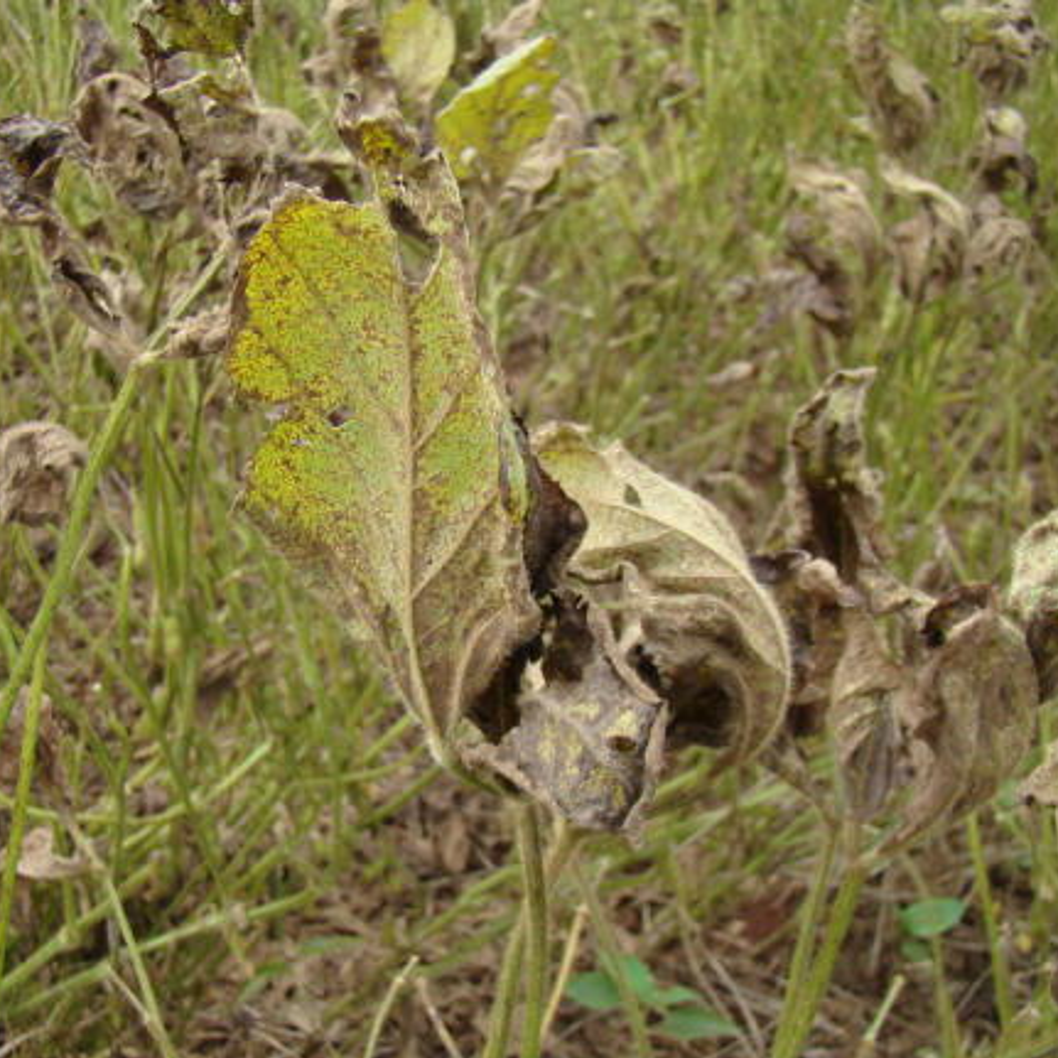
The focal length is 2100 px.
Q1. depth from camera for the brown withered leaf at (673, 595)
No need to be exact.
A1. Roughly 38 centimeters.

